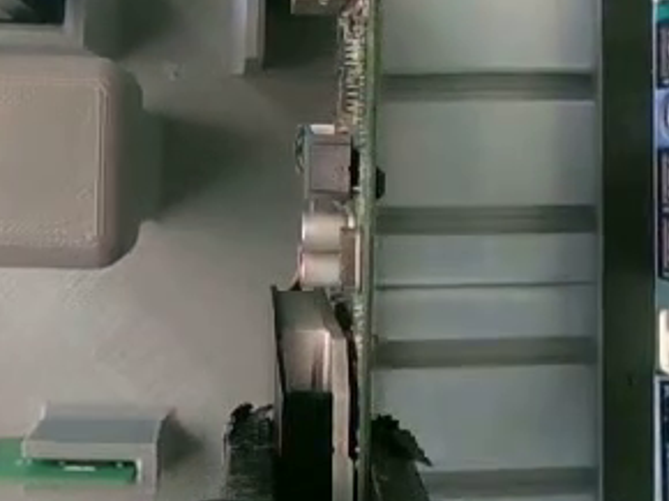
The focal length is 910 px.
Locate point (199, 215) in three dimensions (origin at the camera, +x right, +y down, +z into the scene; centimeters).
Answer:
(-3.9, -1.0, 26.3)

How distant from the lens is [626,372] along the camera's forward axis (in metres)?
0.27

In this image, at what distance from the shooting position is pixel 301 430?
140 millimetres

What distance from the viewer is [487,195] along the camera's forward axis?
0.28 m

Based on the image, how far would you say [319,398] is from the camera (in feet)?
0.46

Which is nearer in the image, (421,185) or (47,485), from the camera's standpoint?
(47,485)

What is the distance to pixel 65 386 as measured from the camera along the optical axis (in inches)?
10.35

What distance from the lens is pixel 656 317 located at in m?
0.27

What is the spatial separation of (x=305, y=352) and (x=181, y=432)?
0.426 feet

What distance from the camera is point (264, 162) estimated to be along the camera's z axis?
0.26 meters

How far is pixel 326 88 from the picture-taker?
0.864 feet

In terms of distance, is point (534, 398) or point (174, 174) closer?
point (174, 174)

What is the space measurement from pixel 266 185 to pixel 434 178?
0.05 metres

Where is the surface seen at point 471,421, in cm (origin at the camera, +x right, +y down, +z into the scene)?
(4.1, 5.1, 28.1)

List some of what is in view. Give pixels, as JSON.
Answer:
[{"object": "gpu", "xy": [326, 185]}]

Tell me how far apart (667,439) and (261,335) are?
0.12 m

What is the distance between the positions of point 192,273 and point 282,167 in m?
0.04
